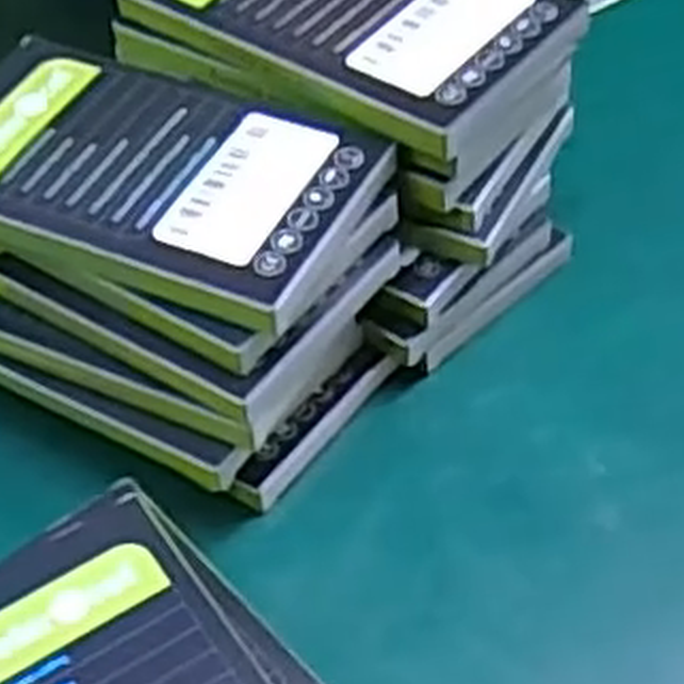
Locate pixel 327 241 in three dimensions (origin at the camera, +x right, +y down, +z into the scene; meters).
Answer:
(-0.004, -0.028, 0.364)

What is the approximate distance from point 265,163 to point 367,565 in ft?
0.404

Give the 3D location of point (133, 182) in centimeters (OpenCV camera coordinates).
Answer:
(-6.1, -4.6, 37.6)

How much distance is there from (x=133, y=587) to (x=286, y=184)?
12.3cm

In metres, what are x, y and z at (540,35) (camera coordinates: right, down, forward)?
(0.059, -0.092, 0.397)

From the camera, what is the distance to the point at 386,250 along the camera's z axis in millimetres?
395

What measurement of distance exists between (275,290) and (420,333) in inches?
3.20

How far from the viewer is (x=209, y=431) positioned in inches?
14.60

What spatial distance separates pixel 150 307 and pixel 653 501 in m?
0.163

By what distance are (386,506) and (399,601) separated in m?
0.036

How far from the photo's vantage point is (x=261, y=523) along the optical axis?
39.2cm

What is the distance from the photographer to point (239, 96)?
40.0cm

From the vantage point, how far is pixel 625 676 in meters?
0.356

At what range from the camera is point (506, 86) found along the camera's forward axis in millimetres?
391

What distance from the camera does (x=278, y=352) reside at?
364mm

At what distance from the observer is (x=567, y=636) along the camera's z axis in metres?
0.363

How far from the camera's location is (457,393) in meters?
0.430

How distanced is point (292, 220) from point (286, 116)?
4.4 centimetres
